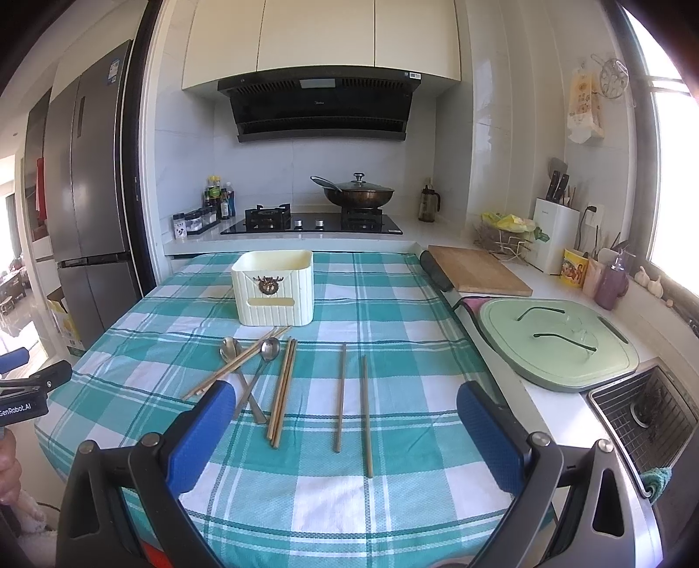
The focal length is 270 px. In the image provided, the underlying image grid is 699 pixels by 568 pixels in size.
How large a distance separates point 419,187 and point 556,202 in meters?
0.831

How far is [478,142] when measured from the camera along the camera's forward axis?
0.819m

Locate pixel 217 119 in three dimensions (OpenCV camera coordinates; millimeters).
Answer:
(-732, -1053, 1148)

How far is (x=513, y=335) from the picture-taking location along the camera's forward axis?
390mm

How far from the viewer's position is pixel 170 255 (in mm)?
954

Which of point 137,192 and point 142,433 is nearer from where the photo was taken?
point 142,433

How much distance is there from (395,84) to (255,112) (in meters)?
0.675

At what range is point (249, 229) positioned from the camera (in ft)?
3.489

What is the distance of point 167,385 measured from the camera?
1.205 ft

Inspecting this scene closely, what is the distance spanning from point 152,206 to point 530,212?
4.727 ft

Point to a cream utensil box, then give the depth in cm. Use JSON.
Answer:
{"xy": [273, 288], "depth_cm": 49.9}

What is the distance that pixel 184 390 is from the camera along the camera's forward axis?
14.34 inches

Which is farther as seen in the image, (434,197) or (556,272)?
(434,197)

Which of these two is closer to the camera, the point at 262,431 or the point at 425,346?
the point at 262,431

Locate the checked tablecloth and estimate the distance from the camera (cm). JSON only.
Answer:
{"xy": [393, 315], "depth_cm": 59.0}

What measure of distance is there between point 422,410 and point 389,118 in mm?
1275

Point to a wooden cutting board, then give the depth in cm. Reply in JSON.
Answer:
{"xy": [478, 269], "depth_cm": 64.9}

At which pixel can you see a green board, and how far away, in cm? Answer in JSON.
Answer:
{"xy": [555, 341], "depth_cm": 36.3}

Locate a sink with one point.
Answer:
[651, 419]

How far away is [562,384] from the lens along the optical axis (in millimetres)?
278

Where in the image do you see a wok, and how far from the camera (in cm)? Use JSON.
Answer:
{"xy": [356, 194], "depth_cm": 102.5}

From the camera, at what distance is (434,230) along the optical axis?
113.2 centimetres

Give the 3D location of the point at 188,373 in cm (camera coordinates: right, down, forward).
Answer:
(-27.3, 12.4, 40.1)
